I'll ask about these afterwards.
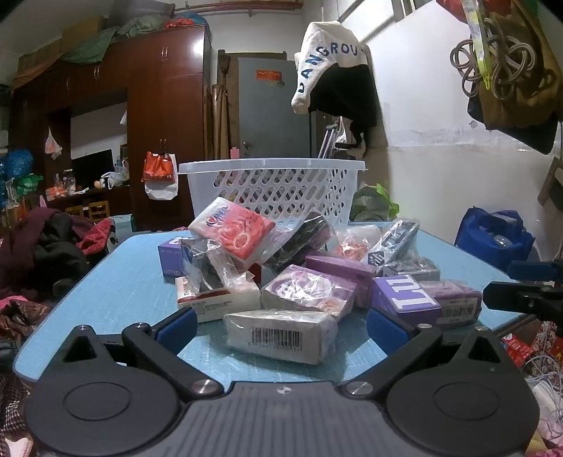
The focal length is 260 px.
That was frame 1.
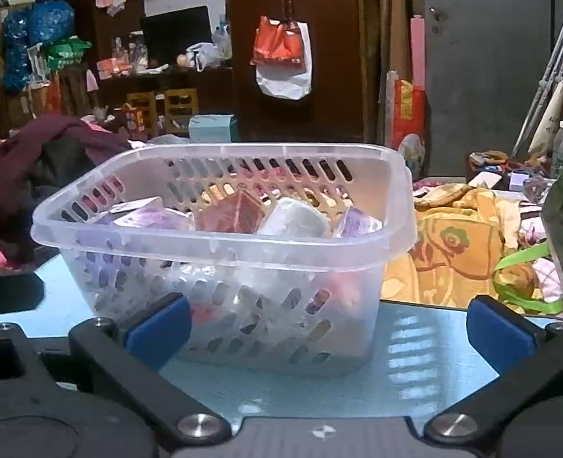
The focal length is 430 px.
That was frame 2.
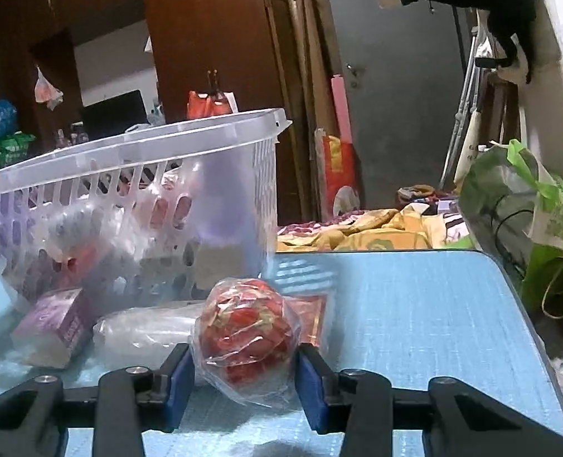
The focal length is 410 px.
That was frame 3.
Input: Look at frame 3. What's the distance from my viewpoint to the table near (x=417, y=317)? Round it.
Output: 25cm.
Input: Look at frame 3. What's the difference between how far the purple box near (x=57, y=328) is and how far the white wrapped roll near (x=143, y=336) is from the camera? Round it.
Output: 3cm.
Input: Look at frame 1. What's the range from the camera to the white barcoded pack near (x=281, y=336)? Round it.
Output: 17cm.
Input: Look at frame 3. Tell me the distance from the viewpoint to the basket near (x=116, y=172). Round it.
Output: 25cm.
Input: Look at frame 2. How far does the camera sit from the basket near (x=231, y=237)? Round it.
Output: 25cm.
